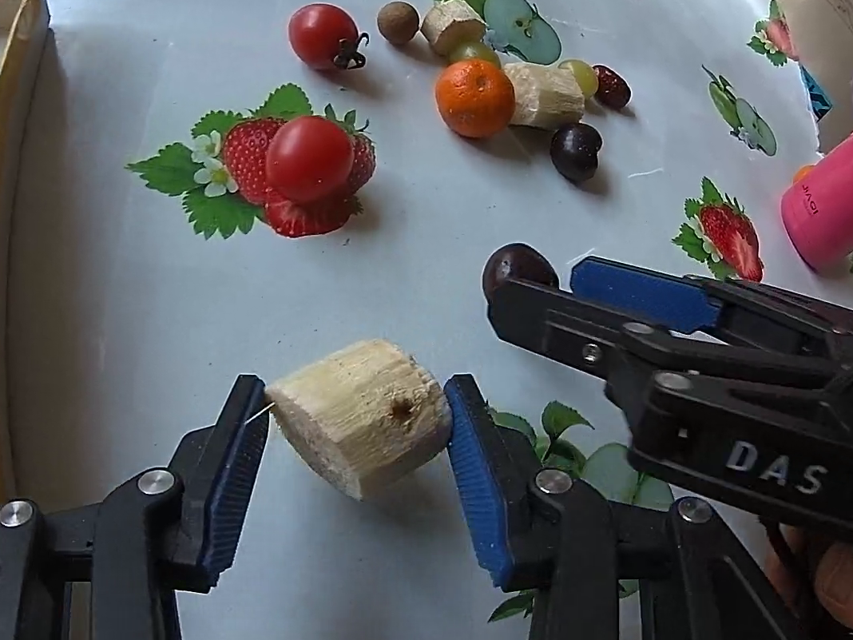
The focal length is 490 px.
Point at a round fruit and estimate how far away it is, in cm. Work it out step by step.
Position in the image: (308, 153)
Endpoints: (266, 159), (353, 159)
Size in pixels = 353 - 266 = 87 px
Actual size: about 3.1 cm
Depth = focal length * actual size / size in pixels = 490 * 3.1 / 87 = 17.5 cm
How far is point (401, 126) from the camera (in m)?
0.212
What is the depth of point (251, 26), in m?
0.216
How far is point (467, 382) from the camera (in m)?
0.115
